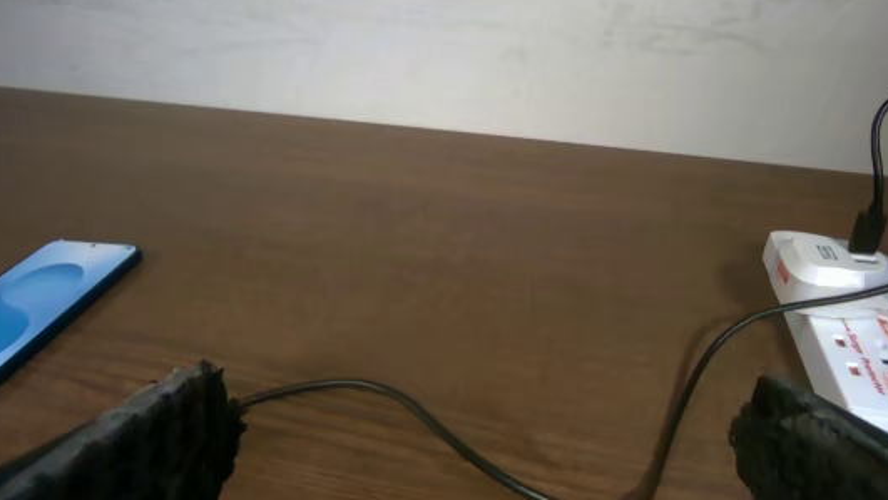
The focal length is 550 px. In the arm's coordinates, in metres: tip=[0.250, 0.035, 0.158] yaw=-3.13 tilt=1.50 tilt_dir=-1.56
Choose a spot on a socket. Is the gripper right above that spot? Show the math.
Socket: pixel (873, 341)
Spot straight below the gripper: below the image
Gap right in the image ≈ 0.228 m
Gap up in the image ≈ 0.172 m
Image right, in the arm's axes = (cos(yaw), sin(yaw)) = (cos(-3.13), sin(-3.13)) = (-1.000, -0.012)
Image up, in the arm's axes = (-sin(yaw), cos(yaw)) = (0.012, -1.000)
Move = gap right × image right + gap up × image up = 0.228 × (-1.000, -0.012) + 0.172 × (0.012, -1.000) = (-0.226, -0.175) m
Target = tip + move = (0.250, 0.035) + (-0.226, -0.175) = (0.024, -0.140) m
Length of the move = √((-0.226)² + (-0.175)²) = 0.286 m
Lined up (within 0.02 m)? 0.286 ≥ 0.02, so no
